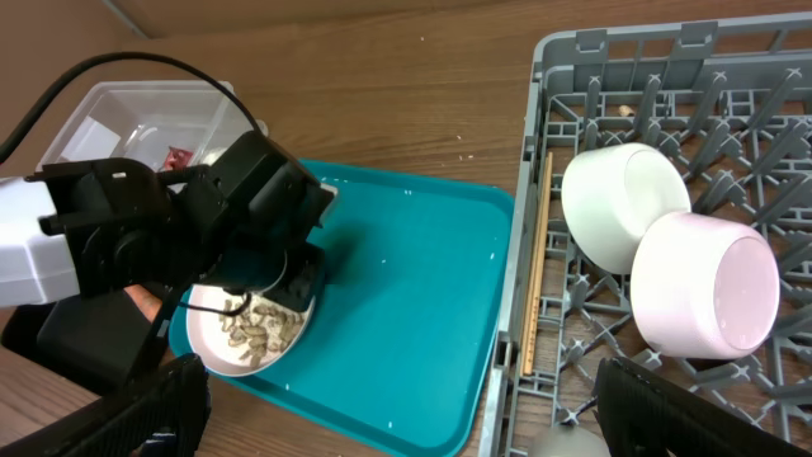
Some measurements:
<question>Find the true width of the white bowl at [624, 189].</question>
<answer>Approximately 10.6 cm.</answer>
<question>Which has the lower depth value, the teal tray or the white bowl at [624, 189]?</question>
<answer>The white bowl.</answer>
